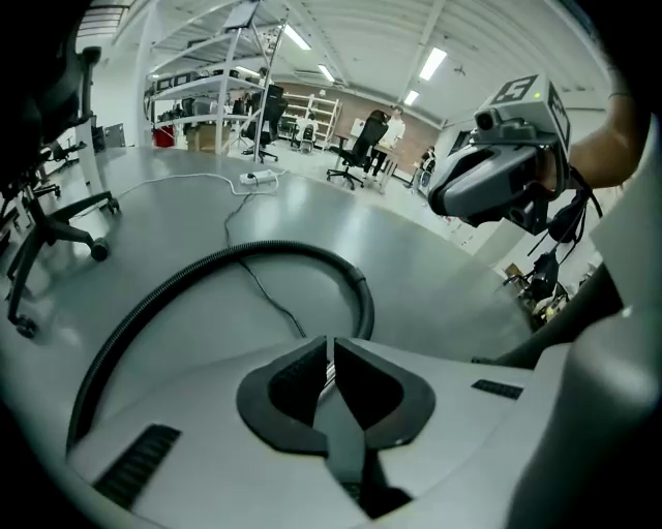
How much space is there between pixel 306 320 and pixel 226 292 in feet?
0.653

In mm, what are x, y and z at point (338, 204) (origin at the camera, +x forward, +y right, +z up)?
(862, 45, 330)

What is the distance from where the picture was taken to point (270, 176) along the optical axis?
85.1cm

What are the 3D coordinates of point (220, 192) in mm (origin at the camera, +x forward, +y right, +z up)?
(629, -531, 334)

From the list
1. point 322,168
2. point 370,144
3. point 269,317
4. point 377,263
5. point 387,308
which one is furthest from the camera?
point 322,168

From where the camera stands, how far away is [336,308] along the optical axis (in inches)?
15.07

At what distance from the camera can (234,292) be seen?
328 mm

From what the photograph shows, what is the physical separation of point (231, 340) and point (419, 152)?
24.035 ft

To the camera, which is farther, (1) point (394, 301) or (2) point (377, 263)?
(2) point (377, 263)

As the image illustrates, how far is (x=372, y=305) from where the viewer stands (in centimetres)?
37.5

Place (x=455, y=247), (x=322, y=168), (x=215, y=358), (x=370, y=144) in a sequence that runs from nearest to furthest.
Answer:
(x=215, y=358)
(x=455, y=247)
(x=370, y=144)
(x=322, y=168)

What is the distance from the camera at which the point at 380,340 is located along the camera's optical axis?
1.138ft

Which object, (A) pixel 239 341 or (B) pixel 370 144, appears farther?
(B) pixel 370 144

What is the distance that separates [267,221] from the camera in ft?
1.841

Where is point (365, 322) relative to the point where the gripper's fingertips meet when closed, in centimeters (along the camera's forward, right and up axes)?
(22.6, 7.1, -8.6)

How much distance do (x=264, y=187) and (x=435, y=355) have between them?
1027 millimetres

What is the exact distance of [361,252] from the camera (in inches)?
23.14

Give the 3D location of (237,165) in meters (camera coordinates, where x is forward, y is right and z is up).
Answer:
(0.949, -0.691, 0.711)

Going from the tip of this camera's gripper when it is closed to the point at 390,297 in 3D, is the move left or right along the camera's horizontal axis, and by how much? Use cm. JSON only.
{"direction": "right", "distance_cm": 17.6}

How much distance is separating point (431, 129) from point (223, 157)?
22.500 feet

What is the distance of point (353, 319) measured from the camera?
37.0 cm

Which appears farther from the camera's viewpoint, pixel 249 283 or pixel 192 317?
pixel 249 283

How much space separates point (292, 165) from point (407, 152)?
512.4 cm

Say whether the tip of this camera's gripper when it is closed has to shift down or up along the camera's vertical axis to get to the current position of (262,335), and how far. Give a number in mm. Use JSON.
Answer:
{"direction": "down", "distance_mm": 96}

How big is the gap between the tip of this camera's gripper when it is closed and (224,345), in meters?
0.272

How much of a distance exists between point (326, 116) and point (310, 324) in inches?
273.29

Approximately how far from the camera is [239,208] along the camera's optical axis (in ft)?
1.878
